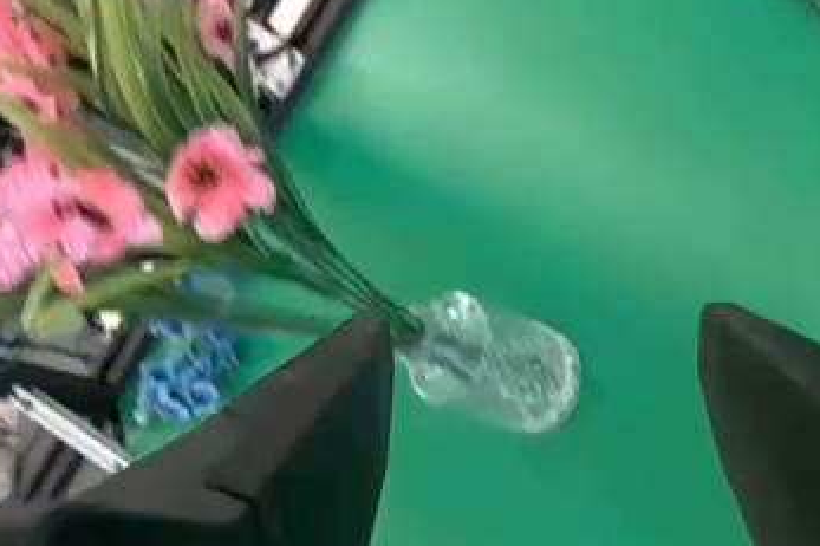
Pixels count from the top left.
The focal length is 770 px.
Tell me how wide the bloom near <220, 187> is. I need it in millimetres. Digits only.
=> 28
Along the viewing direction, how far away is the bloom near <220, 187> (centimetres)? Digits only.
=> 21.7
